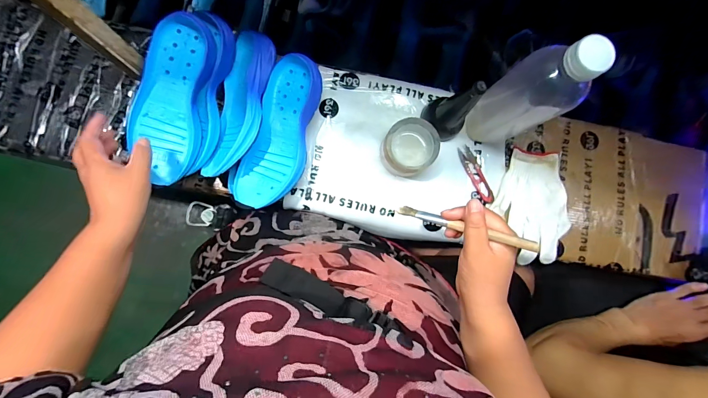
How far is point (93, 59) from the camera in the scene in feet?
1.680

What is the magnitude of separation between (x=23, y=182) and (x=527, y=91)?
2.349 meters

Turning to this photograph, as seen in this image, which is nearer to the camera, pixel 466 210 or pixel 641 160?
pixel 466 210

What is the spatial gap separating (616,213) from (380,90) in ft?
1.530

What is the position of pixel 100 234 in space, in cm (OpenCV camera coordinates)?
(-27.7, 3.9, 35.2)

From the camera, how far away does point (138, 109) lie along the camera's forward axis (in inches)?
17.43

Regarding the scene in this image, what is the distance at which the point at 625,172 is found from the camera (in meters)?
0.574

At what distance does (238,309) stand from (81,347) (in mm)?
230

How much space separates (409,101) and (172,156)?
0.377 m

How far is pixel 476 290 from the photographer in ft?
1.116

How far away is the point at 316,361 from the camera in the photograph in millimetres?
223

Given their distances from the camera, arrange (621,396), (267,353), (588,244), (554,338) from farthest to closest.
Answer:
(588,244), (554,338), (621,396), (267,353)

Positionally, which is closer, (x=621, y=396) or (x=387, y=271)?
(x=387, y=271)

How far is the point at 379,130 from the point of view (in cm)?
53.5

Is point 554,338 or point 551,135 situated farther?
point 551,135

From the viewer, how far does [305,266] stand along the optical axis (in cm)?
35.6

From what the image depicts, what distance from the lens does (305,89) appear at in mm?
476

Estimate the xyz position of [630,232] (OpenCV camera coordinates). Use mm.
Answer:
(486, 58, 568)

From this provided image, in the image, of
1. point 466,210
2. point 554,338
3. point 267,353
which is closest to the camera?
point 267,353

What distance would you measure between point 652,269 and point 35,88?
106.6 cm

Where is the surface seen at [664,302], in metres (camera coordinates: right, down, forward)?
(0.546, 0.183, 0.567)

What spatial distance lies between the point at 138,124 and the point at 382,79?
1.226 feet

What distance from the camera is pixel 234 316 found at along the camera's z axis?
234 millimetres
